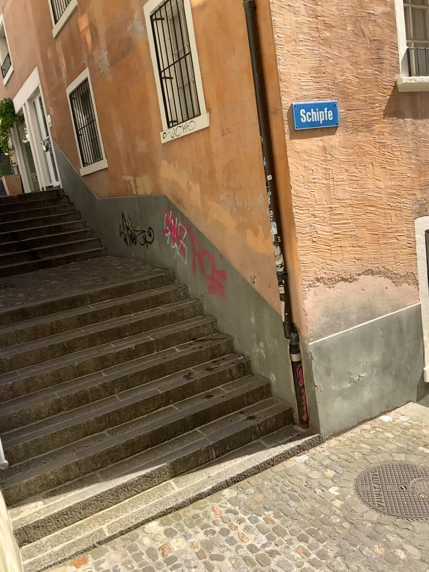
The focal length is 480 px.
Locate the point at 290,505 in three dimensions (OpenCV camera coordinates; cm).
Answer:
(56, 164, 355)

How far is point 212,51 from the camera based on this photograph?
4336mm

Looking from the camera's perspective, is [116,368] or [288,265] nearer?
[288,265]

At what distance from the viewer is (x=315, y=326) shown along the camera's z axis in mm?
4309

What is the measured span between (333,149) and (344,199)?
1.46ft

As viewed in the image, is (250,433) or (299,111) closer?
(299,111)

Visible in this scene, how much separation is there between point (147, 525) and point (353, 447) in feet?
6.20

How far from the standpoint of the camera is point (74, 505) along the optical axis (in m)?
3.60

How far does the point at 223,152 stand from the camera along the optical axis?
4.70m

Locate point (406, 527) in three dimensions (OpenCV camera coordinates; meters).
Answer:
(1.28, 1.63, 3.20)

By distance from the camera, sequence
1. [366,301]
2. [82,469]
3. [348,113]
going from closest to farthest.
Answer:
[82,469], [348,113], [366,301]

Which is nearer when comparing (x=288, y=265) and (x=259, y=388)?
(x=288, y=265)

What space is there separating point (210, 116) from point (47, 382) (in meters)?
3.02

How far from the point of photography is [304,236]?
13.5ft

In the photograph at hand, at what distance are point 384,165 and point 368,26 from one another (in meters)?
1.22

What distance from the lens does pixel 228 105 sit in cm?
446

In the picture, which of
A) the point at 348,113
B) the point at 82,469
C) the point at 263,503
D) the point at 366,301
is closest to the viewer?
the point at 263,503

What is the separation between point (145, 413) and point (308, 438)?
1.51m

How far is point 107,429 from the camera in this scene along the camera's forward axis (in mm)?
4250

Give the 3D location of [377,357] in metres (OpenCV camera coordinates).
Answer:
(1.61, 0.72, 4.73)

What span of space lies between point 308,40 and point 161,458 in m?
3.68

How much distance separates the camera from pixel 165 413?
441 centimetres

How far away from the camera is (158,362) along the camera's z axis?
16.3ft
